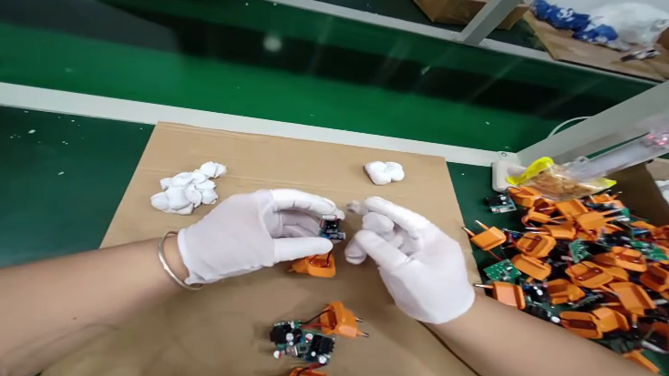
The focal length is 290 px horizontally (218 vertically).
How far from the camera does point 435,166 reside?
16.26 inches

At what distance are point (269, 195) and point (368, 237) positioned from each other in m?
0.096

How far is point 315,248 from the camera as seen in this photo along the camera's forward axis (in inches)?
9.14

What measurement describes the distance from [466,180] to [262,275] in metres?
0.319

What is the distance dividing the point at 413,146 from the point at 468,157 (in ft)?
0.321

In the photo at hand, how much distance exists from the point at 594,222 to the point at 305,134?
0.340 metres

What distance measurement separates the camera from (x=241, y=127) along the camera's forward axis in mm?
340

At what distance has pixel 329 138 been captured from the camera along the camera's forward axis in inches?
14.44

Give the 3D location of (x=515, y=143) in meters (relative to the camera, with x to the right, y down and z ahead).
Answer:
(0.300, -0.099, 0.509)

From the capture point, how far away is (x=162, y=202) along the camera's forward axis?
0.258 meters

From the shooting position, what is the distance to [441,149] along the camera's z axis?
0.433 m

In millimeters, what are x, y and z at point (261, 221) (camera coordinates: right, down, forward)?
(-56, 34, 219)

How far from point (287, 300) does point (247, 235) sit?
109mm

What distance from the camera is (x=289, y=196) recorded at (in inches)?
8.94

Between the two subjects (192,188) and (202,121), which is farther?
(202,121)

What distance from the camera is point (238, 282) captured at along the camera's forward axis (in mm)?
269

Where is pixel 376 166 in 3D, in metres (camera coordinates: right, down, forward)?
(0.050, -0.035, 0.356)

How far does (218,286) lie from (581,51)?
115.3 cm

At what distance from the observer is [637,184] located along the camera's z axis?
0.480m
